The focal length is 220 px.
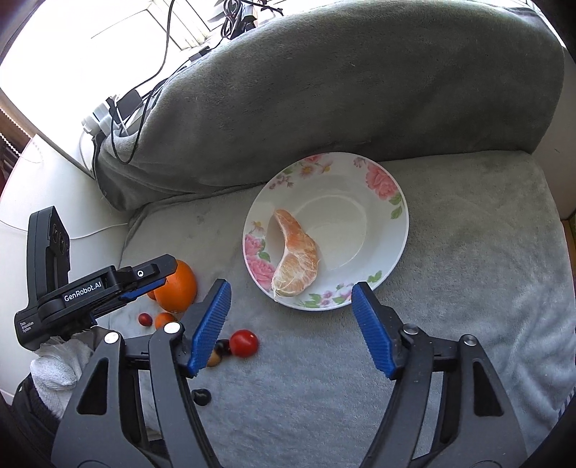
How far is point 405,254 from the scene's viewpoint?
7.73 inches

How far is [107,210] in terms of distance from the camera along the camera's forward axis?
1.369ft

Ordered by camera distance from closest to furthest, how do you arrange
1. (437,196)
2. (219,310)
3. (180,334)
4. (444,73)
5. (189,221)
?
(180,334), (219,310), (444,73), (437,196), (189,221)

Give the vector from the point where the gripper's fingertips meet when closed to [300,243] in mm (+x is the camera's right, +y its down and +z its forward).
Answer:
(9, -21, 88)

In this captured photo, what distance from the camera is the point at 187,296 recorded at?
0.851 ft

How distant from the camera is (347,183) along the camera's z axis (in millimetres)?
244

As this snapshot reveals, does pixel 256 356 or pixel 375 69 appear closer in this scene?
pixel 375 69

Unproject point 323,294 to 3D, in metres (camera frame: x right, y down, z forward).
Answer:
(0.030, 0.061, 0.194)

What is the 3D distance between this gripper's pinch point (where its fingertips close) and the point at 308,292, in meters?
0.079

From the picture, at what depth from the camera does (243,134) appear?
0.230 meters

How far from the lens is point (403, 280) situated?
18.7 centimetres

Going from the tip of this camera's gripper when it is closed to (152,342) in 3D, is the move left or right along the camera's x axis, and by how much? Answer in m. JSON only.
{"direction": "left", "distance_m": 0.050}

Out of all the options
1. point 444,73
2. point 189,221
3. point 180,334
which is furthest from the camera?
point 189,221

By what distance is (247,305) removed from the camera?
246mm

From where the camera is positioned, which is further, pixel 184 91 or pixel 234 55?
pixel 184 91

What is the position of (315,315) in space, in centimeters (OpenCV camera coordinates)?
(2.6, 8.9, 20.9)

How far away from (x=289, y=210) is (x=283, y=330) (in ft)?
0.459

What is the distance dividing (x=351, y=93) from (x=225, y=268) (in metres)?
0.254

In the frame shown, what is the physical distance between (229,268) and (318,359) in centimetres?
16.1

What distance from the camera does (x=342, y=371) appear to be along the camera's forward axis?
0.171 m

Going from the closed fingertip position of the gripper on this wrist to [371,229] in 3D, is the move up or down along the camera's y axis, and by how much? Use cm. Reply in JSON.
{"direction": "up", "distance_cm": 3.4}

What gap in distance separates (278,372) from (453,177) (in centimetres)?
28.9

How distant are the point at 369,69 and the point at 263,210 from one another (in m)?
0.195

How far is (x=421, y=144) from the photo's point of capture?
0.216m

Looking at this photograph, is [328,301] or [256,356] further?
[256,356]

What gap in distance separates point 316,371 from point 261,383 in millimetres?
63

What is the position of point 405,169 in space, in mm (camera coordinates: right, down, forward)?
(140, -71, 236)
